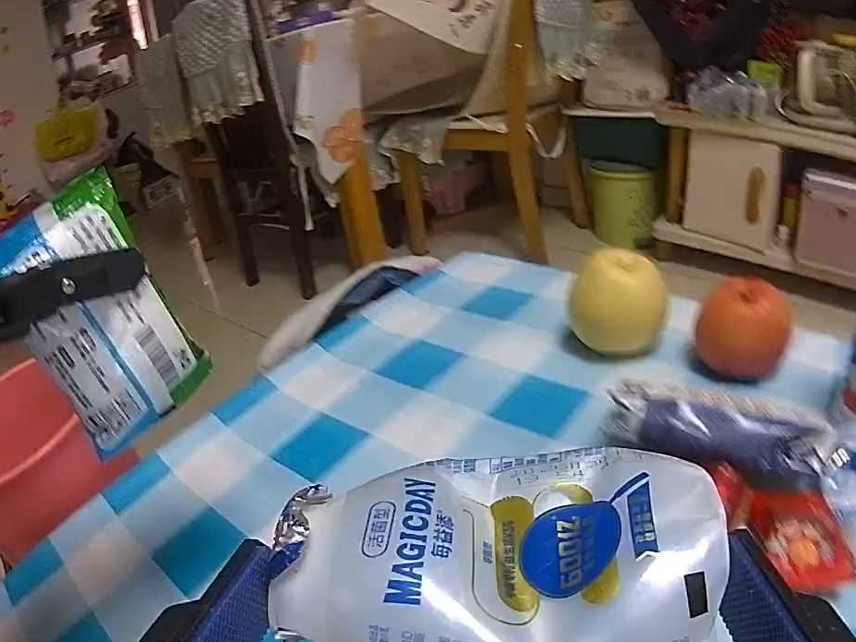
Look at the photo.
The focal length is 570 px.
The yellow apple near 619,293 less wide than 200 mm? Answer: yep
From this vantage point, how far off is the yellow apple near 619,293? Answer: Roughly 402 mm from the viewpoint.
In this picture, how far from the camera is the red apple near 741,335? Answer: 372 mm or so.
